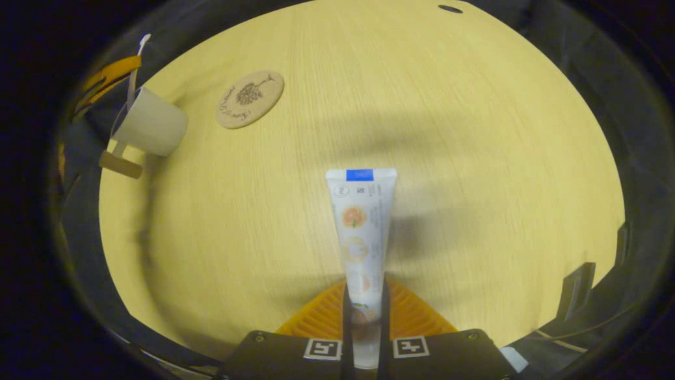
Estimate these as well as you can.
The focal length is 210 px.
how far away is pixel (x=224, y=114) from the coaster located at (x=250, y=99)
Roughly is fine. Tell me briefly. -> Approximately 4 centimetres.
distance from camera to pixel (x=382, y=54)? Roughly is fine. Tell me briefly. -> Roughly 19 centimetres from the viewpoint.
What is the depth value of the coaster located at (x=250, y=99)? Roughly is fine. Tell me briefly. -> The coaster located at (x=250, y=99) sits about 20 centimetres away.
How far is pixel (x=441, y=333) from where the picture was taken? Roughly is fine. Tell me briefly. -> It's about 7 centimetres away.
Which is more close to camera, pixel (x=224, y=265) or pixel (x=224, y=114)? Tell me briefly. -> Pixel (x=224, y=265) is closer to the camera.
